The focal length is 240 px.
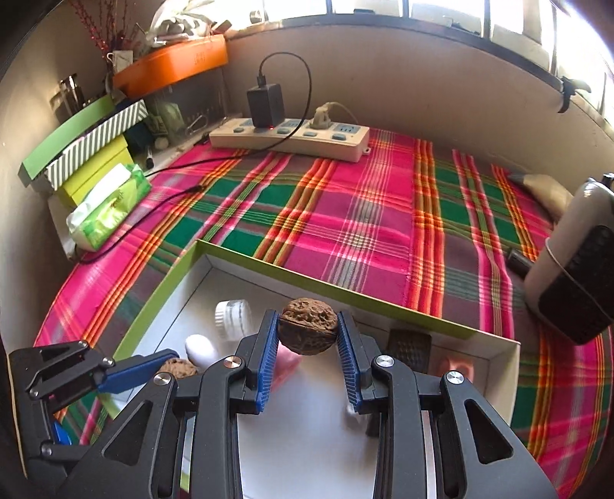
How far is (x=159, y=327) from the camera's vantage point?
0.148m

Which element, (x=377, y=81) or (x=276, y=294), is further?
(x=377, y=81)

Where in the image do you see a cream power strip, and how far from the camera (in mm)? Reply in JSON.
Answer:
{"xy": [294, 140], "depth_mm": 292}

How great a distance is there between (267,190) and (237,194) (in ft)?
0.118

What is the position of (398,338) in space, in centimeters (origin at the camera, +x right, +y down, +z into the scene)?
(5.4, 4.7, 12.3)

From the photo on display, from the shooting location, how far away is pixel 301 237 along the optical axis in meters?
0.207

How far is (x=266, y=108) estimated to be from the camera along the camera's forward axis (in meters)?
0.289

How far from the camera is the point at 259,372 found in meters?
0.075

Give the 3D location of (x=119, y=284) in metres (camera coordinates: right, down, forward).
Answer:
(-0.196, 0.029, 0.192)

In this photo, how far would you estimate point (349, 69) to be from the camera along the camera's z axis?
1.043 feet

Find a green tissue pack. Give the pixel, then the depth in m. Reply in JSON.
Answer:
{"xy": [109, 205], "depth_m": 0.228}

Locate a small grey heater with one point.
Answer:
(572, 261)

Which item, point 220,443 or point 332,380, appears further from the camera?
point 332,380

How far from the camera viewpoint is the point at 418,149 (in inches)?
12.05

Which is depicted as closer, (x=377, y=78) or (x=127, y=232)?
(x=127, y=232)

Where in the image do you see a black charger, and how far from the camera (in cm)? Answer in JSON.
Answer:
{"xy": [266, 106], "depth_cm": 28.6}

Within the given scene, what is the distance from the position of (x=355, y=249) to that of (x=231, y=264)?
0.331 feet

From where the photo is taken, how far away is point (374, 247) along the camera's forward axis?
194 millimetres

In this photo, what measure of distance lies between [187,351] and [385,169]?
282mm

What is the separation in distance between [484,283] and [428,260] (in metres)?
0.059

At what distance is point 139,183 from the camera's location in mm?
259
